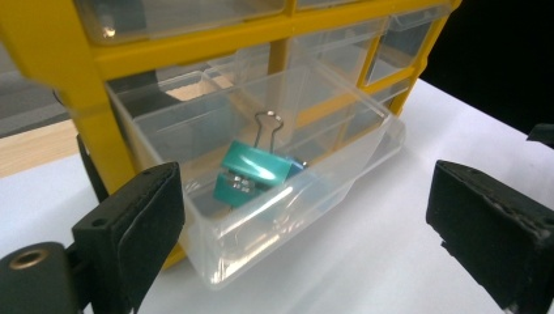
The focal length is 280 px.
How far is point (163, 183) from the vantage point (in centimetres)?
8.0

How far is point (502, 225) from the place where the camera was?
66mm

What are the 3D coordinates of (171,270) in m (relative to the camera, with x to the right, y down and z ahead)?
(-0.102, 0.109, 0.272)

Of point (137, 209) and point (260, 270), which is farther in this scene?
point (260, 270)

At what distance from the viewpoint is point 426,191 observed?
15.35 inches

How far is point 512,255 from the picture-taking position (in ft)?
0.210

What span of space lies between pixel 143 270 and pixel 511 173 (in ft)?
1.777

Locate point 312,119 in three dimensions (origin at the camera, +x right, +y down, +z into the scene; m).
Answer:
(0.026, -0.027, 0.203)

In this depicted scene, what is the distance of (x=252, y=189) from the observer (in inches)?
6.97

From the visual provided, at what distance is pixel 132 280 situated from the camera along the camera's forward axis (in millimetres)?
66

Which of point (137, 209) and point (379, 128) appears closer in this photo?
point (137, 209)

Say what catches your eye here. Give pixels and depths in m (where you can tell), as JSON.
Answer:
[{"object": "drawer", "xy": [366, 134]}, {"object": "clip", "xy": [251, 173], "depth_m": 0.175}]

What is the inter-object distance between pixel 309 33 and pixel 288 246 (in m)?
0.212

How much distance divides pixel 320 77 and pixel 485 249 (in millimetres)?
138

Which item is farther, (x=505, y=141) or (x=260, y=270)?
(x=505, y=141)

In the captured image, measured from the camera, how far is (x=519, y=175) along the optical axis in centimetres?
43.6

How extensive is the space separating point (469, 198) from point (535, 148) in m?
0.574

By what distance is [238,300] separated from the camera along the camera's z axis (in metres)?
0.263
